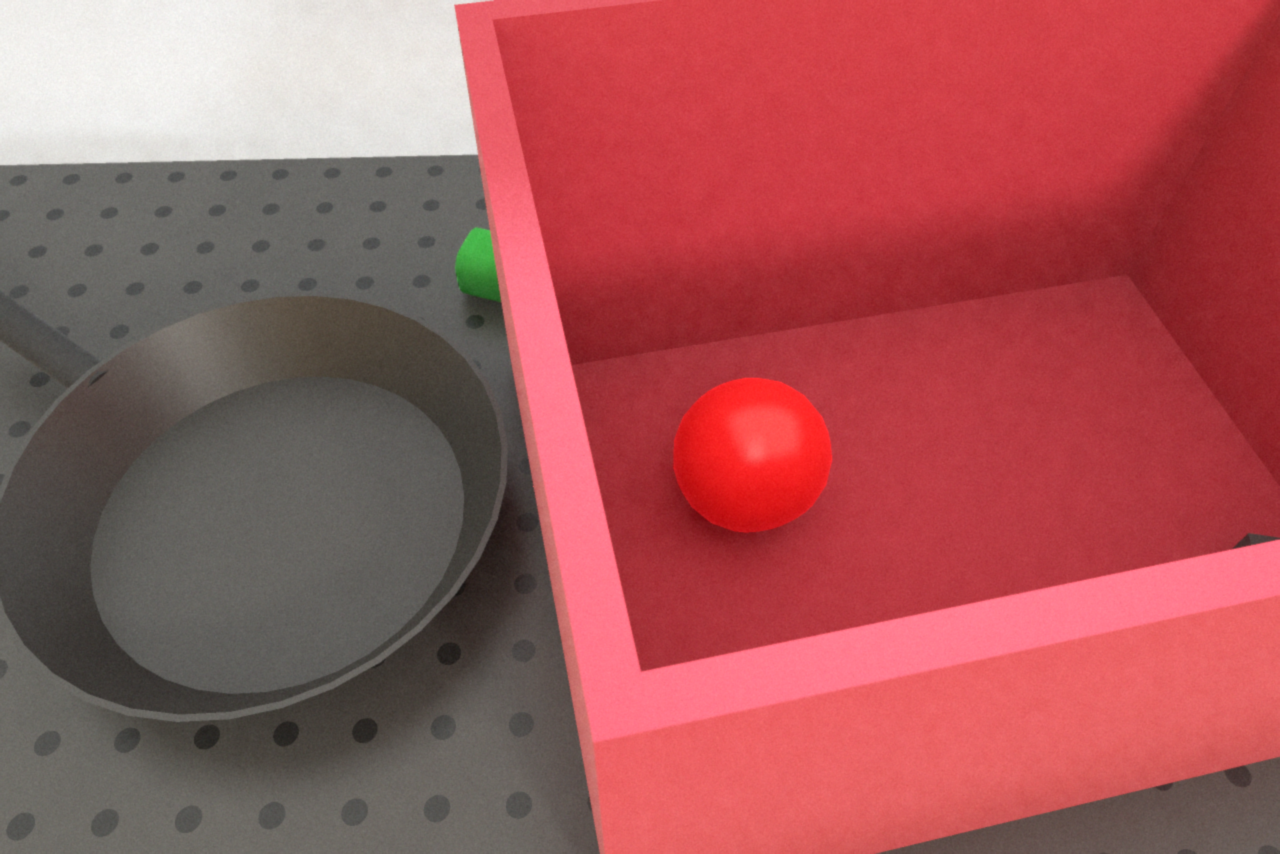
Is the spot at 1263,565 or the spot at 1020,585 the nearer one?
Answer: the spot at 1263,565
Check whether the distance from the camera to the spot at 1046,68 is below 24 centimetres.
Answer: no
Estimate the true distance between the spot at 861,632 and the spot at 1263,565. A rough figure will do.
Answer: 10 centimetres
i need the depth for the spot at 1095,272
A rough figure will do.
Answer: 59 centimetres
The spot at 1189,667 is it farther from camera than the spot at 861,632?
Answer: yes
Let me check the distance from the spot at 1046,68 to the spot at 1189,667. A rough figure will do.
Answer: 30 centimetres
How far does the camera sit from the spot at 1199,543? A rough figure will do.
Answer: 49 centimetres
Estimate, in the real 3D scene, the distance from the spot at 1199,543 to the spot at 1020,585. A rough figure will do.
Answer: 10 centimetres
